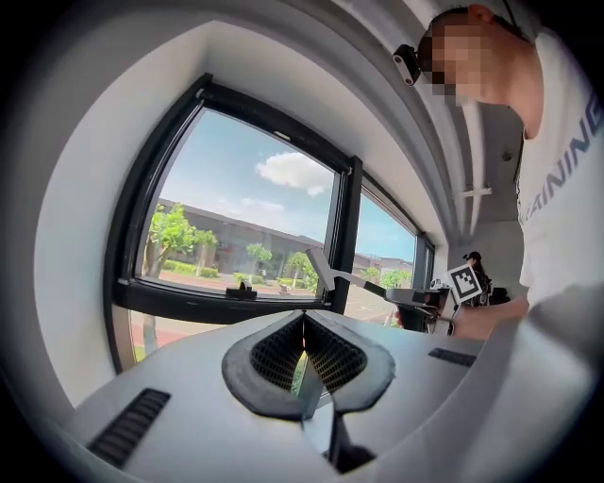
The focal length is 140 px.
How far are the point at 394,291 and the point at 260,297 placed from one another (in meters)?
0.479

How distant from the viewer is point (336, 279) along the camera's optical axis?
2.309ft

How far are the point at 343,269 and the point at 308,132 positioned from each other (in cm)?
73.3

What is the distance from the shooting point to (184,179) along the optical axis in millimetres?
437

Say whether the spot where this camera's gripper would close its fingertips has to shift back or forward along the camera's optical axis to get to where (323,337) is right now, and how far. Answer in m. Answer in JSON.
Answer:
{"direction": "back", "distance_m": 0.028}

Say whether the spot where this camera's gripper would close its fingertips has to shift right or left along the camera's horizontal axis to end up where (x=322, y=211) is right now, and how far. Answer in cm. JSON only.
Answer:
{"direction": "right", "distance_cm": 10.3}

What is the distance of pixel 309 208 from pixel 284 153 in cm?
31.4

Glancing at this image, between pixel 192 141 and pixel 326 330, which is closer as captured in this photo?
pixel 326 330

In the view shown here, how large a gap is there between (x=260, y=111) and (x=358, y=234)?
89.8 centimetres

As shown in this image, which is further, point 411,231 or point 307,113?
point 411,231

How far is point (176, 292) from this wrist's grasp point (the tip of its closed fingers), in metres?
0.499

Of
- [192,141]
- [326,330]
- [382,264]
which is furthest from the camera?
[382,264]

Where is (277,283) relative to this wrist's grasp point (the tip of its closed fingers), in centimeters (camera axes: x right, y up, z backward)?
(-11.9, -14.1, -52.5)

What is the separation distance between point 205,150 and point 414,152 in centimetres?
134.8

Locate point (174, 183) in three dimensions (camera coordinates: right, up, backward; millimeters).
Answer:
(-489, 221, -416)

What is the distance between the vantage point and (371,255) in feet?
3.456

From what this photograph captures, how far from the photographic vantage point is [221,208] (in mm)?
518

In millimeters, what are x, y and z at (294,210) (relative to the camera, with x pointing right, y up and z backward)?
(-36, 148, -690)

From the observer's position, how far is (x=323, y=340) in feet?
0.266

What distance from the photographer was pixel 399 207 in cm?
122.6

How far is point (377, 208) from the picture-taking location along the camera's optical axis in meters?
1.121

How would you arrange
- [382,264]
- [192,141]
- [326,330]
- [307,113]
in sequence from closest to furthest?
[326,330] < [192,141] < [307,113] < [382,264]

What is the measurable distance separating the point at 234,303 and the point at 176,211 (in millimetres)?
401

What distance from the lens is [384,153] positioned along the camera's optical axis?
695 mm

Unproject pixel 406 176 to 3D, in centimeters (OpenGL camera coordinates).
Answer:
(72.6, 45.0, -82.3)

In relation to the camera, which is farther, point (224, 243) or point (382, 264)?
point (382, 264)

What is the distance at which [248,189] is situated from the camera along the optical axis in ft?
1.886
